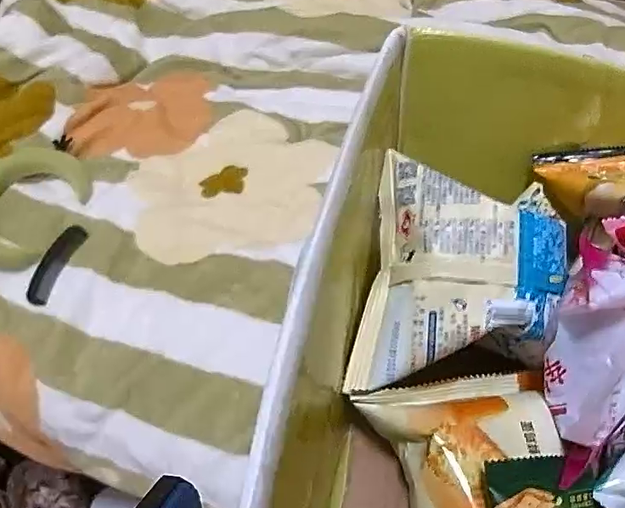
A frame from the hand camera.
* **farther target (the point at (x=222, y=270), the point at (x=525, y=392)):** the point at (x=222, y=270)
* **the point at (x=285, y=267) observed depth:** 587 millimetres
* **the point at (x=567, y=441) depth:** 186 millimetres
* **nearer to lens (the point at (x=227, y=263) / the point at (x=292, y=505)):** the point at (x=292, y=505)
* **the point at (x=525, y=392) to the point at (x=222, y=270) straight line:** 437 millimetres
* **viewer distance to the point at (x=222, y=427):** 505 millimetres
